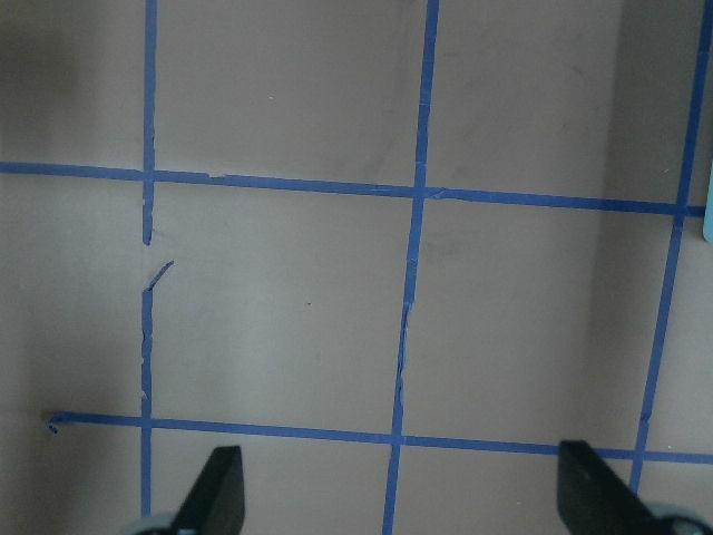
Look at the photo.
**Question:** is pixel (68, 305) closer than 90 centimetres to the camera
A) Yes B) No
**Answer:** A)

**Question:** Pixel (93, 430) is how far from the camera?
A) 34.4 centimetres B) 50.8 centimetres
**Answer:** B)

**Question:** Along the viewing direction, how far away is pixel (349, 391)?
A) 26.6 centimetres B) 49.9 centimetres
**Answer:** B)

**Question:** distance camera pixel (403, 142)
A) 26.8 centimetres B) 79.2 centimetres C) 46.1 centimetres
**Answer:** C)

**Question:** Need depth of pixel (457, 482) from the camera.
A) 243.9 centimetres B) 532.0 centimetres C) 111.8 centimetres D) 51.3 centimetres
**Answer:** D)

